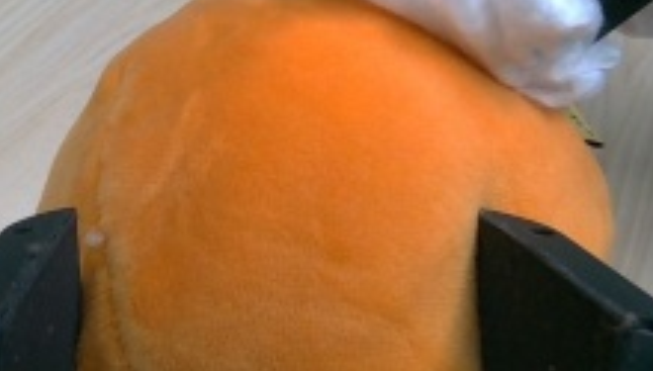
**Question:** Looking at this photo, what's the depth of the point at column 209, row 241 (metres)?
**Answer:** around 0.083 metres

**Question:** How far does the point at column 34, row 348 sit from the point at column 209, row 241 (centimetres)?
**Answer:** around 2.5 centimetres

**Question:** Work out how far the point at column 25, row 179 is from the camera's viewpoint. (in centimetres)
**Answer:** around 20.5 centimetres

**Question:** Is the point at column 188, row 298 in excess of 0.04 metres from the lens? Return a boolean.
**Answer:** true

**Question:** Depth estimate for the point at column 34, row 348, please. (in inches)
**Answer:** around 2.7 inches

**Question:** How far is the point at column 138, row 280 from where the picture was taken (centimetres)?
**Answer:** around 8.3 centimetres

